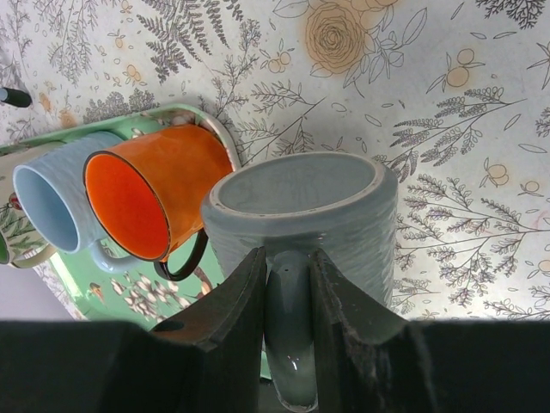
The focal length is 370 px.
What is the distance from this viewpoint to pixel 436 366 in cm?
3.2

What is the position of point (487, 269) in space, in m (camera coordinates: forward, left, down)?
(0.243, -0.144, 0.043)

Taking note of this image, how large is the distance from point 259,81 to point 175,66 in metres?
0.080

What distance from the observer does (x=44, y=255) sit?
0.496 m

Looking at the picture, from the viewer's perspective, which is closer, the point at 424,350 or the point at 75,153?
the point at 424,350

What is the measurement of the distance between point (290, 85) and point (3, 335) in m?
0.247

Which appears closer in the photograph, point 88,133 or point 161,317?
point 88,133

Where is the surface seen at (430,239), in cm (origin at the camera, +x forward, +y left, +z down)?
(25.5, -10.9, 2.3)

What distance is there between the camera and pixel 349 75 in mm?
234

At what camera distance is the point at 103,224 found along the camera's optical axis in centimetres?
30.0

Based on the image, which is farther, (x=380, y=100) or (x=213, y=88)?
(x=213, y=88)

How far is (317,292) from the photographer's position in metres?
0.109

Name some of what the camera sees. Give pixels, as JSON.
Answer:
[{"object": "glossy orange mug", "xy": [146, 198]}]

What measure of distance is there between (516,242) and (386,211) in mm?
112

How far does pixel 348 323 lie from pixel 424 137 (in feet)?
0.607

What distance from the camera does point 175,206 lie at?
0.258 meters

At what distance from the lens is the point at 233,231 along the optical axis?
16.5 cm

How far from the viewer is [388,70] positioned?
22.1 cm
